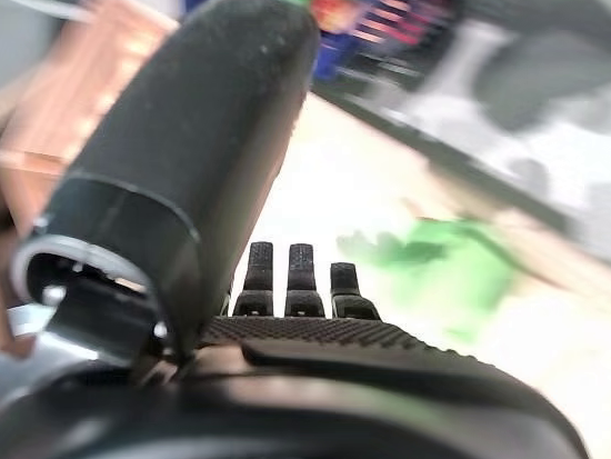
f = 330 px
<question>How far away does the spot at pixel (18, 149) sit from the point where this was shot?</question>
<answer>57.8 centimetres.</answer>
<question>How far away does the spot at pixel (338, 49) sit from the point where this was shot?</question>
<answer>44.4 centimetres.</answer>
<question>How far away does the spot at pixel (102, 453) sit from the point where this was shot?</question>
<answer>4.0 centimetres.</answer>
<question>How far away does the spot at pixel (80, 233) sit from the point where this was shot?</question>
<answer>4.6 centimetres.</answer>
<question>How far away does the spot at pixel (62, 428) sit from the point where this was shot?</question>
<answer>4.2 centimetres.</answer>
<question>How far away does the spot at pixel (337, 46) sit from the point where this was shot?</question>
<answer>44.2 centimetres.</answer>
